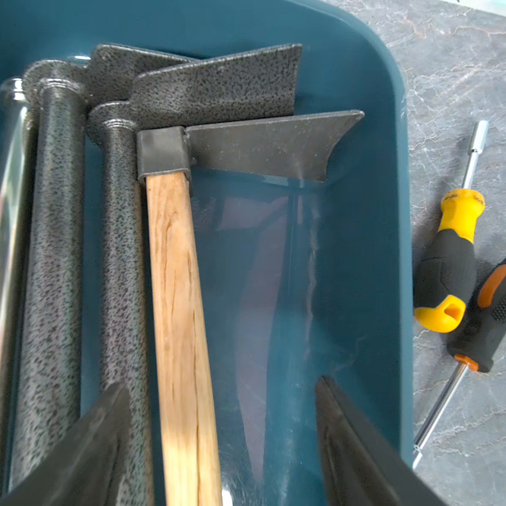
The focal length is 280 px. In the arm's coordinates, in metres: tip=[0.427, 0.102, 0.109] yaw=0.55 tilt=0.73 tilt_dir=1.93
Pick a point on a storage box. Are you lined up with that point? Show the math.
Storage box: at (360, 88)
Where the gripper would land if lowered straight down: (208, 386)
Gap right in the picture: about 0.093 m
Gap up in the picture: about 0.162 m
Picture right, in the arm's axes = (cos(yaw), sin(yaw)) = (cos(0.55), sin(0.55)) = (0.853, 0.523)
Picture up, in the arm's axes = (-sin(yaw), cos(yaw)) = (-0.523, 0.853)
Move = gap right * picture right + gap up * picture up = 0.093 * (0.853, 0.523) + 0.162 * (-0.523, 0.853) = (-0.005, 0.187) m
New position = tip + move = (0.427, 0.102) + (-0.005, 0.187) = (0.422, 0.289) m
Length of the move = sqrt((-0.005)^2 + 0.187^2) = 0.187 m
Lined up (within 0.02 m)? 0.187 >= 0.02, so no
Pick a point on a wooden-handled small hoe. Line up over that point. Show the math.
Wooden-handled small hoe: at (176, 284)
Where the gripper would land if lowered straight down: (208, 386)
Gap right in the picture: about -0.017 m
Gap up in the picture: about 0.043 m
Picture right, in the arm's axes = (cos(yaw), sin(yaw)) = (cos(0.55), sin(0.55)) = (0.853, 0.523)
Picture up, in the arm's axes = (-sin(yaw), cos(yaw)) = (-0.523, 0.853)
Move = gap right * picture right + gap up * picture up = -0.017 * (0.853, 0.523) + 0.043 * (-0.523, 0.853) = (-0.037, 0.028) m
New position = tip + move = (0.427, 0.102) + (-0.037, 0.028) = (0.390, 0.130) m
Length of the move = sqrt((-0.037)^2 + 0.028^2) = 0.046 m
Already lined up (within 0.02 m)? 0.046 >= 0.02, so no
